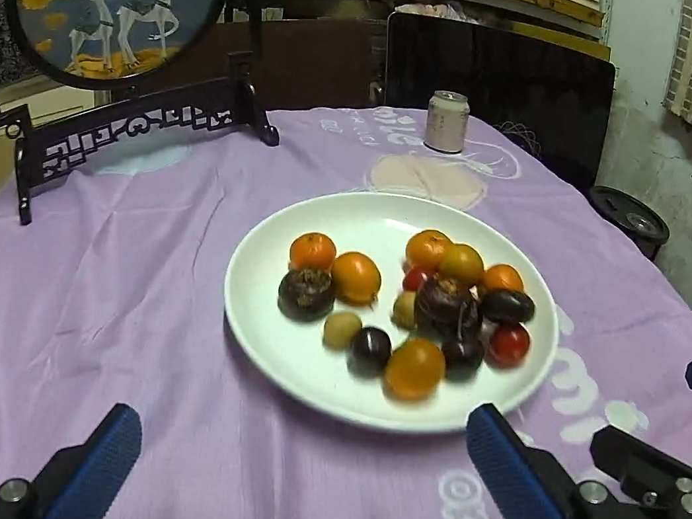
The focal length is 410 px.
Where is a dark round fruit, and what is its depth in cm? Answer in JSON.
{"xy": [369, 350], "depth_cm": 25.3}
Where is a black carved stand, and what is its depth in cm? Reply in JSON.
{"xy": [54, 150], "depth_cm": 46.6}
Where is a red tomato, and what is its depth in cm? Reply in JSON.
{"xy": [509, 344], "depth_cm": 25.1}
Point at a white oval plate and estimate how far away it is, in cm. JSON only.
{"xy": [377, 224], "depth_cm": 38.4}
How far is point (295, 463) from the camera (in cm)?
21.9
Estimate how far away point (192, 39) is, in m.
0.48
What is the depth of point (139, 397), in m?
0.25
